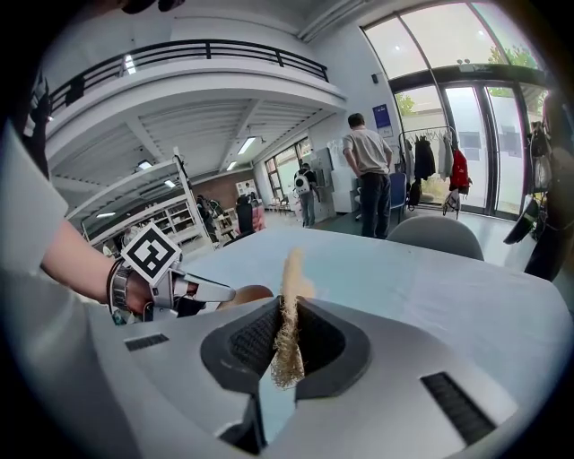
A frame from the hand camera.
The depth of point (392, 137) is 1.902 meters.
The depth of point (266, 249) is 0.528 meters.
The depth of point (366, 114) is 2.049 meters.
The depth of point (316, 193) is 3.316 meters.
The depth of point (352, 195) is 2.726 meters.
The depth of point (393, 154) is 2.032 meters.
